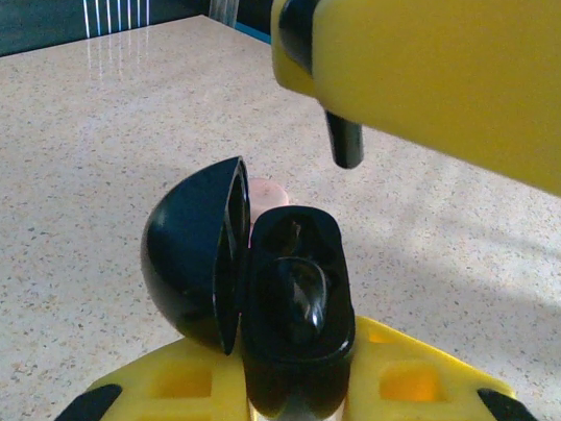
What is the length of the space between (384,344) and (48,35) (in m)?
0.59

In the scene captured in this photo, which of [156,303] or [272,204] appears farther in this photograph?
[272,204]

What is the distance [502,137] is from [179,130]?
0.41 m

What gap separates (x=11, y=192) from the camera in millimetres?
321

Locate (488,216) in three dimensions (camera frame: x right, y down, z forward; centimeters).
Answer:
(22.8, 0.6, 43.7)

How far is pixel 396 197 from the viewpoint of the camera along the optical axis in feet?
1.40

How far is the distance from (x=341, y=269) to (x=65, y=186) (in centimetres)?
32.0

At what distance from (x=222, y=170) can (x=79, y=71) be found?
484mm

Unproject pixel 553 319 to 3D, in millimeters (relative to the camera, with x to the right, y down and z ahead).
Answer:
(233, 93, 341)

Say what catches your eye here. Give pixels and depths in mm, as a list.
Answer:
- charging case (296,346): 65 mm

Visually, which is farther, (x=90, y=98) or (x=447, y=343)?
(x=90, y=98)

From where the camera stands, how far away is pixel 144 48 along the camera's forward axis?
564 mm

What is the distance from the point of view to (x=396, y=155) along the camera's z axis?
1.614ft

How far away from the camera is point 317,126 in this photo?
505 mm

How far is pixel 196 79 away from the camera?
52.9 cm

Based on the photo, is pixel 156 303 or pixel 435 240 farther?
pixel 435 240

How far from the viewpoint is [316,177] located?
42.2 cm

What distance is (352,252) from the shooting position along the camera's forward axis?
35.2 centimetres
